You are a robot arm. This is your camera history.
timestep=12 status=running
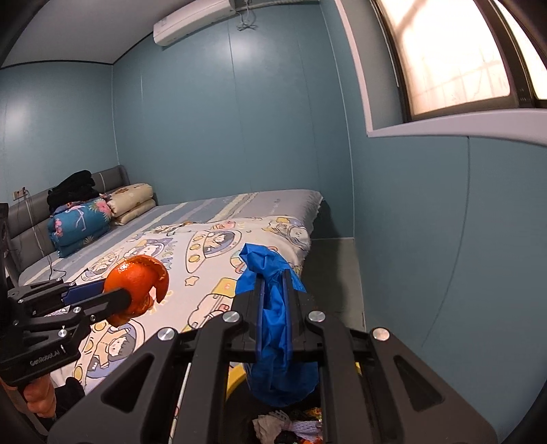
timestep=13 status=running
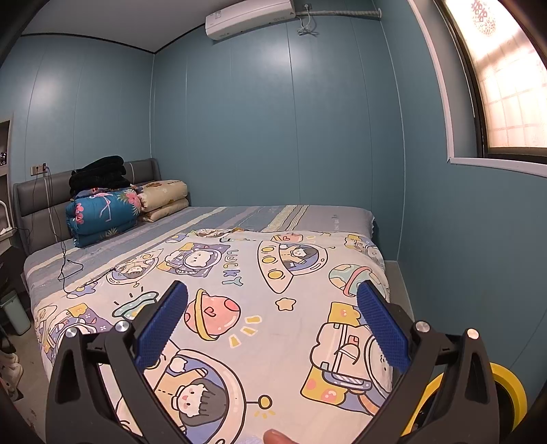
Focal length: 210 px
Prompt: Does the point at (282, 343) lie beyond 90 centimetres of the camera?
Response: No

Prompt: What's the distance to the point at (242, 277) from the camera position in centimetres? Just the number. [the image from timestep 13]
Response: 63.3

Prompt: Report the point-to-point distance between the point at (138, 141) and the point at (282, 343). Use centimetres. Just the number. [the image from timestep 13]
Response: 267.5

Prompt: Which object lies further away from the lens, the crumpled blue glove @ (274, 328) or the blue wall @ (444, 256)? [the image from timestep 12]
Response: blue wall

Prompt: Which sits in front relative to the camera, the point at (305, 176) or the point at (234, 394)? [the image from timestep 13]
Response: point at (234, 394)

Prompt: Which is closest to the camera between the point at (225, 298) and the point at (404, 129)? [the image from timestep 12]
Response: point at (404, 129)

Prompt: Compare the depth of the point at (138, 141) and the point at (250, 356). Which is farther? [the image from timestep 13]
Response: point at (138, 141)

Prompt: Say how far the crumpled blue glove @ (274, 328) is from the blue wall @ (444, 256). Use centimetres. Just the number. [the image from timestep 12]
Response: 27.8

